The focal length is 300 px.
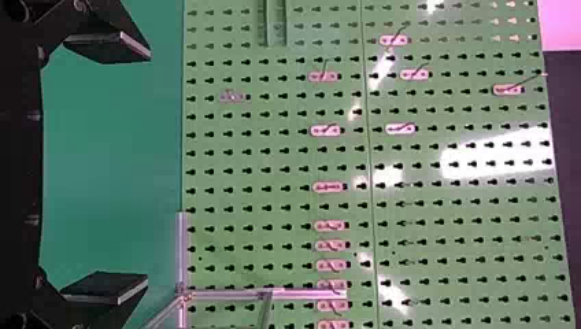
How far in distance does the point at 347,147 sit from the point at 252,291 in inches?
17.29

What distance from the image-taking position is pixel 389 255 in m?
0.759

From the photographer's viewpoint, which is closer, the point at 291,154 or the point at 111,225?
the point at 111,225

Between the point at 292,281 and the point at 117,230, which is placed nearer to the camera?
the point at 117,230

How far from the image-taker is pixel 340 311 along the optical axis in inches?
29.28

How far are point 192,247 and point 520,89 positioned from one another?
98.0cm

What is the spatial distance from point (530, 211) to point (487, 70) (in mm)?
395

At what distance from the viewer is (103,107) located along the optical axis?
0.467 metres

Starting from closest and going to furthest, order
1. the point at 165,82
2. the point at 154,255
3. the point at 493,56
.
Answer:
the point at 154,255, the point at 165,82, the point at 493,56

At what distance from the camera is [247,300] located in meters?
0.745

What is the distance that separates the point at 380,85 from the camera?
802 millimetres

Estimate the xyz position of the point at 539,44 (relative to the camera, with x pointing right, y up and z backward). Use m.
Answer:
(0.691, 0.339, -0.812)

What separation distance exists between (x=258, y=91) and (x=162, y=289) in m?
0.537

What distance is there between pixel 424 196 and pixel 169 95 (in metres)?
0.697

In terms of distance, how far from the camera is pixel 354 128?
791mm

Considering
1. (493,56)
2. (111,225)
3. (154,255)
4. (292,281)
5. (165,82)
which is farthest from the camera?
(493,56)

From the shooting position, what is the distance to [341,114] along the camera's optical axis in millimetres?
810

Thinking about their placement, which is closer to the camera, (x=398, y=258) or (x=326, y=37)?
(x=398, y=258)

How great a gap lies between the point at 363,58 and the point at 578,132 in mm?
676

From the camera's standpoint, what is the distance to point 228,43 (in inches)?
32.10

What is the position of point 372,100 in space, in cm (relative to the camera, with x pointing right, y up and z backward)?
(22.3, 17.9, -79.8)

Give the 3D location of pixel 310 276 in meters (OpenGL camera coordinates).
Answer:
(0.053, -0.279, -0.753)

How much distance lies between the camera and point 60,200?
373 millimetres
